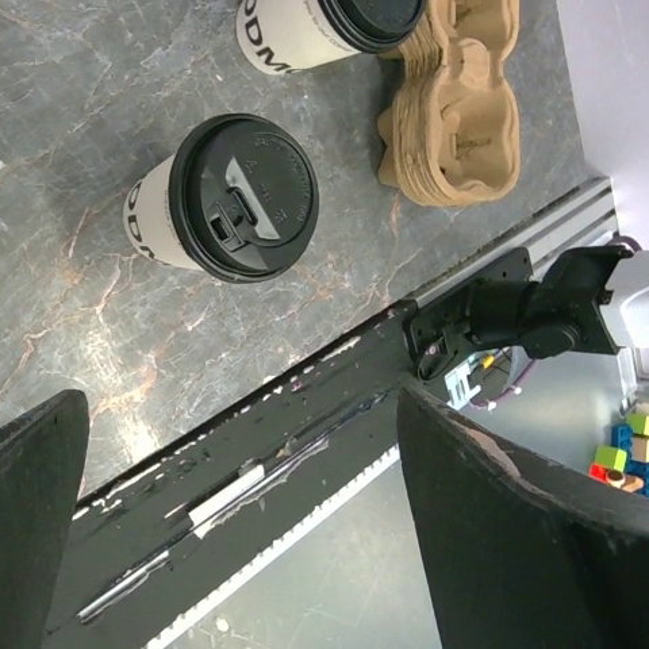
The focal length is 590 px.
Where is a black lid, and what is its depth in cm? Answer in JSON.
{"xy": [244, 183], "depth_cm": 30.2}
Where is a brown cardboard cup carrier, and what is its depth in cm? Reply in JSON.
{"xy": [434, 115], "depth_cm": 43.2}
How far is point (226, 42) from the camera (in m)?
0.424
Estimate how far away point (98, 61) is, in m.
0.374
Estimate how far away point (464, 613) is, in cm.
10.2
